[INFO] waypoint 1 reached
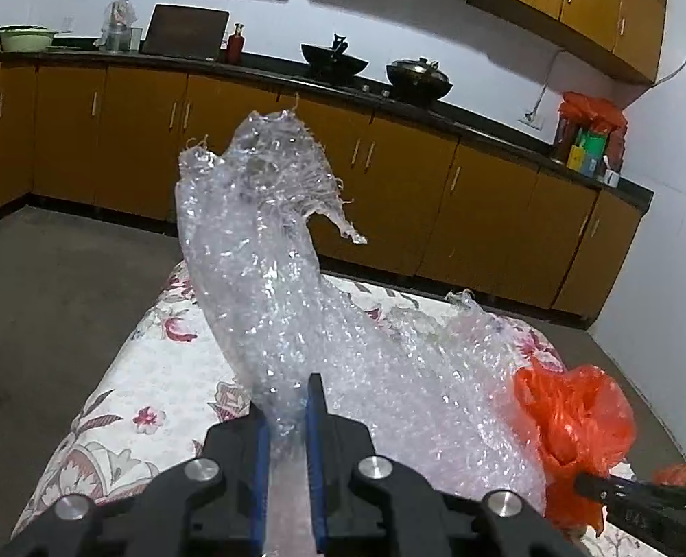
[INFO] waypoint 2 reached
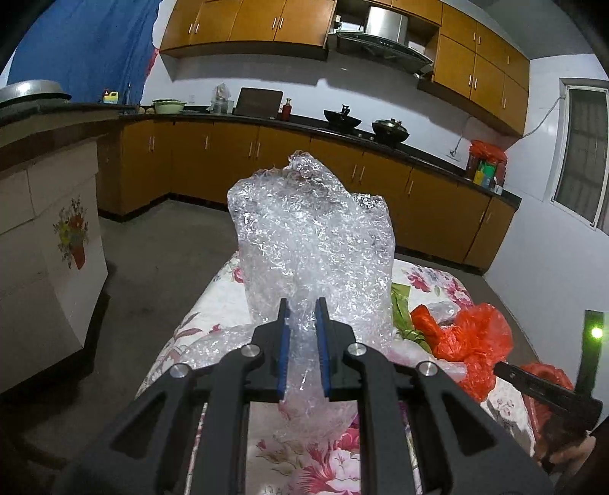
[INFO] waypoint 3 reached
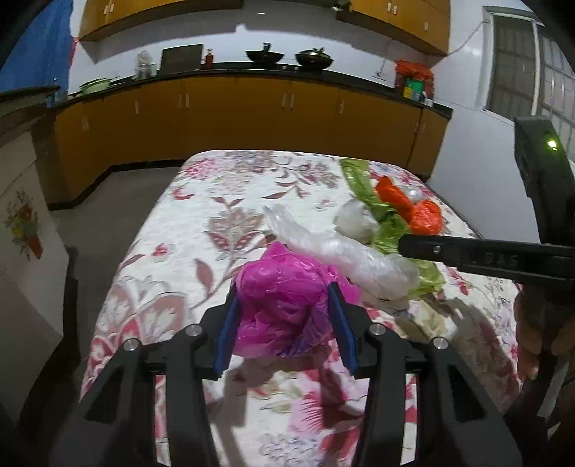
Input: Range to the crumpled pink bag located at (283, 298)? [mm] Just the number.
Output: 107
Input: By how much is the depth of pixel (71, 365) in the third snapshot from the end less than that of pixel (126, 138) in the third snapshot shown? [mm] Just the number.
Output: 397
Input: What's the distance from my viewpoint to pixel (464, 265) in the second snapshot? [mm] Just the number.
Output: 1864
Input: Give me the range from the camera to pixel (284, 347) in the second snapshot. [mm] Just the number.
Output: 85
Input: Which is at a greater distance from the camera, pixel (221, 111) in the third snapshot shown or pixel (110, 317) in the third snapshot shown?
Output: pixel (221, 111) in the third snapshot shown
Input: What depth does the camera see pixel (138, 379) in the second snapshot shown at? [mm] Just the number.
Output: 550
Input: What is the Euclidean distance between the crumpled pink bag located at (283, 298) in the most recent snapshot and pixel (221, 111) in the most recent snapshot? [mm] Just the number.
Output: 1637
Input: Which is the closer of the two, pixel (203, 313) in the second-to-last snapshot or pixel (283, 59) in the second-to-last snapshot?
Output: pixel (203, 313) in the second-to-last snapshot
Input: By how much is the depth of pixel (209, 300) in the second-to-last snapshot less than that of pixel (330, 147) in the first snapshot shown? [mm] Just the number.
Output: 1348
